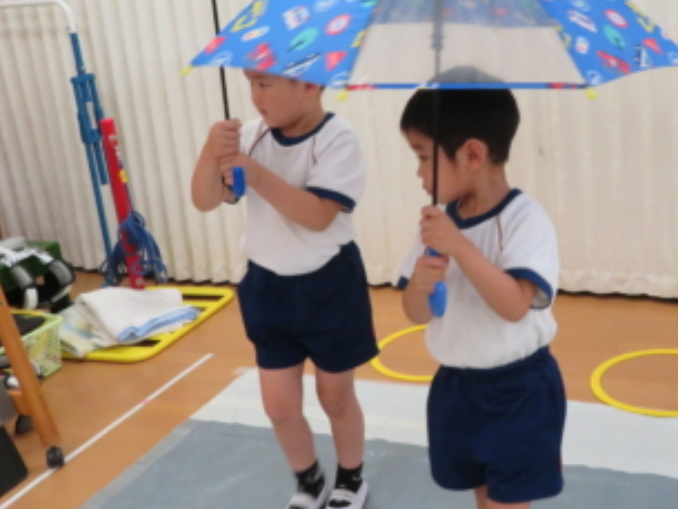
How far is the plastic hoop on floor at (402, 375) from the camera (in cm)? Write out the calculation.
Edges: (371, 367), (424, 326)
True size ~ 22.0 cm
Apparent size = sqrt((424 - 371)**2 + (367 - 326)**2) = 67 px
Focal length ~ 890 px
Depth = focal length * true size / apparent size = 890 * 22.0 / 67 = 292.2 cm
